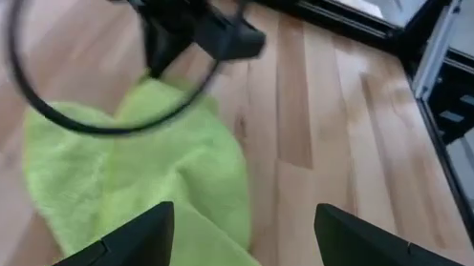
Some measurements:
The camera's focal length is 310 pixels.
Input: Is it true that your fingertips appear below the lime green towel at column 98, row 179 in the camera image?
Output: yes
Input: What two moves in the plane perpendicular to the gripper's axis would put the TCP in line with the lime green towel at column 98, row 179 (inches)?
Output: left 4.2, then down 1.5
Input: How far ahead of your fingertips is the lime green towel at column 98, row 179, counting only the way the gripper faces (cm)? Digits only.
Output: 12.4
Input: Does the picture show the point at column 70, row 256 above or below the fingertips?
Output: below
